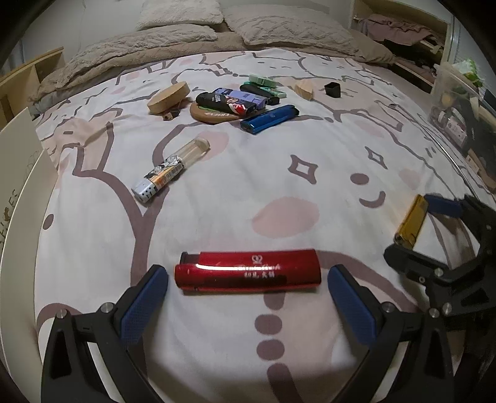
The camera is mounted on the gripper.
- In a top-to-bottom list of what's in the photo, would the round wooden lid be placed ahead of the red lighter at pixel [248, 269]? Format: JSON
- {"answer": "yes"}
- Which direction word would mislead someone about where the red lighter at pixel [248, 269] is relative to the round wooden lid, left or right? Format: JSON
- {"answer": "left"}
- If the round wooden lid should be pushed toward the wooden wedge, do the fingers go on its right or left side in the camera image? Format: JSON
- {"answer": "left"}
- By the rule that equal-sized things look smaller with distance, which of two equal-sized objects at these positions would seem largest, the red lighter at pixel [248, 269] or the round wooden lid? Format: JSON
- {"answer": "the red lighter"}
